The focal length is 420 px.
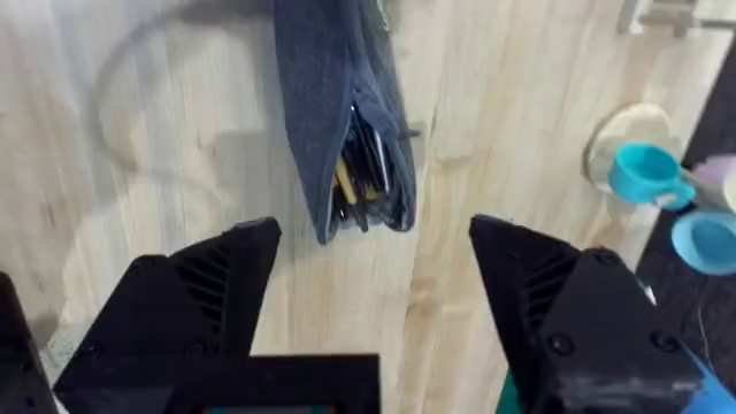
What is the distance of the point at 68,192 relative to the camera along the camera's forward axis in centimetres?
35.4

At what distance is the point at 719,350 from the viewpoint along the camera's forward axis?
1370 millimetres

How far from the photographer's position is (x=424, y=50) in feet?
1.211

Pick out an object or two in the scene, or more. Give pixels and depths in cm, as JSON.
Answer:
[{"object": "teal cup", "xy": [644, 173], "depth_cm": 41.8}, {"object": "white disc", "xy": [627, 131], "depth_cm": 44.6}]

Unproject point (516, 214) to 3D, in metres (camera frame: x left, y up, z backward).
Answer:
(-0.161, -0.016, -0.472)

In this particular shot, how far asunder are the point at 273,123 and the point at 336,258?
0.156m

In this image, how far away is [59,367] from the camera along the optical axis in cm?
42.5

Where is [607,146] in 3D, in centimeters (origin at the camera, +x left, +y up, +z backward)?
(-25.0, 5.8, -44.8)

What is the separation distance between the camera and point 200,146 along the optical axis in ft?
1.187

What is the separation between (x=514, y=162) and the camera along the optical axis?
44.1 cm

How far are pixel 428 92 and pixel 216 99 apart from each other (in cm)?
18.5

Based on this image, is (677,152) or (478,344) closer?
(677,152)

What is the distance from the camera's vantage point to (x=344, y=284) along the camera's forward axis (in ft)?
1.511

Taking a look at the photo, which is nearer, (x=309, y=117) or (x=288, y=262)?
(x=309, y=117)

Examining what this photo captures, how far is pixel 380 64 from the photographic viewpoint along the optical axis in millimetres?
273

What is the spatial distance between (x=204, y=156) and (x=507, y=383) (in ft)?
1.671

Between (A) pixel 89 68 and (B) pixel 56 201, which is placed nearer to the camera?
(A) pixel 89 68

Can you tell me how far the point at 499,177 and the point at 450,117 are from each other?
0.092 m
